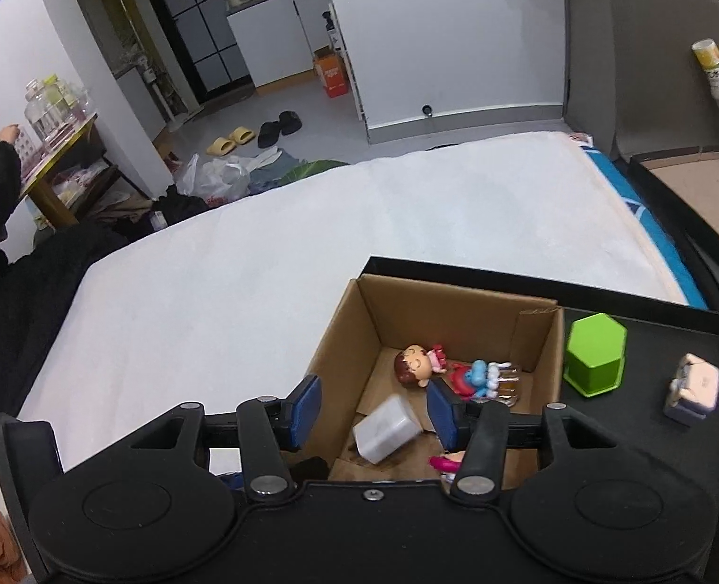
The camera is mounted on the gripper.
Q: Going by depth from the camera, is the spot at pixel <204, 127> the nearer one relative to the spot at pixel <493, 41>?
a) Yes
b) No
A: b
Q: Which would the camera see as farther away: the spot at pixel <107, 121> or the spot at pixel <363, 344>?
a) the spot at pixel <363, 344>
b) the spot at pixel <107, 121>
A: b
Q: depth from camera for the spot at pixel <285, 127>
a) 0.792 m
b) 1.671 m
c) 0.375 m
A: b
